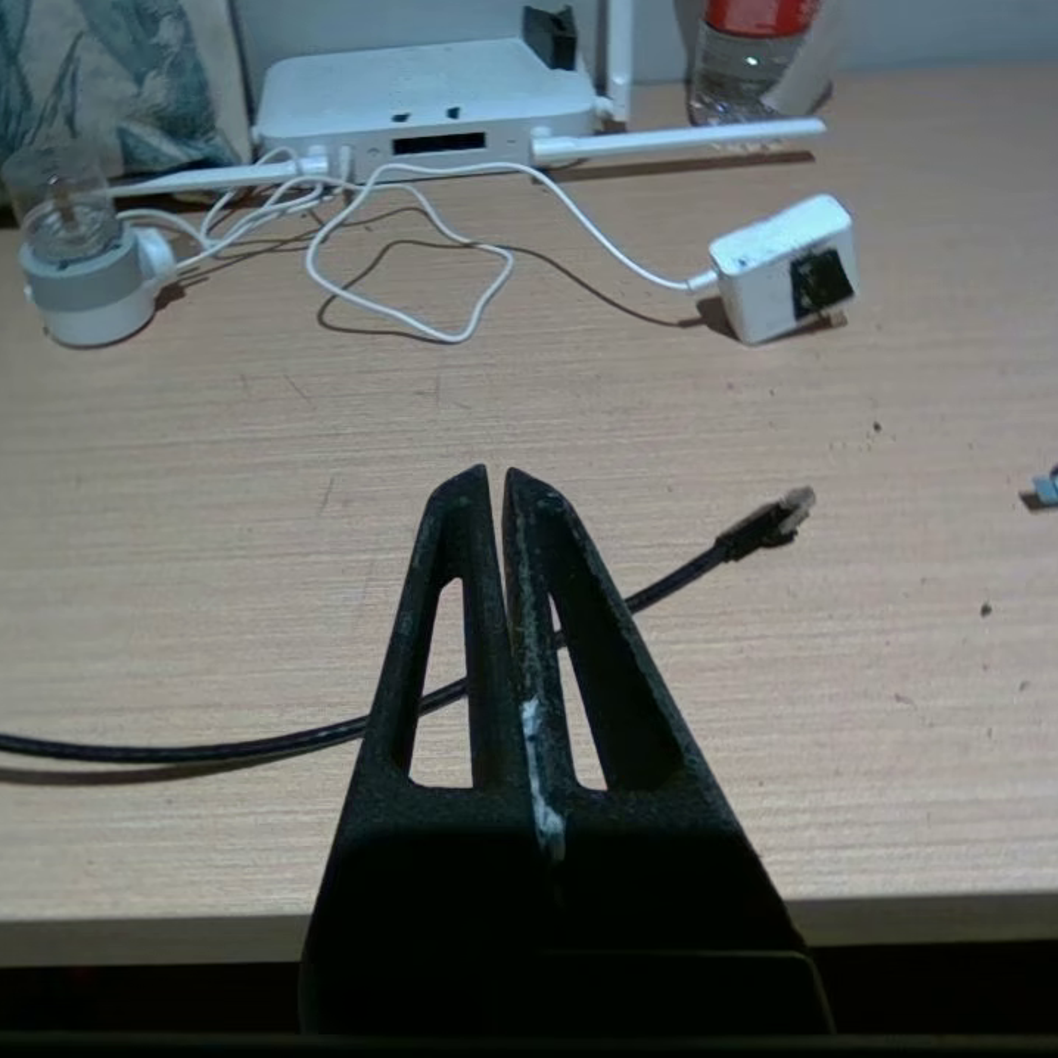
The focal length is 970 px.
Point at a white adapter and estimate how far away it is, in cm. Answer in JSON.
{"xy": [789, 257], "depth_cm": 43.2}
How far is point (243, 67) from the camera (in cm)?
65.9
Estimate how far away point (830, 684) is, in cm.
32.9
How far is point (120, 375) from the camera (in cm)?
48.6
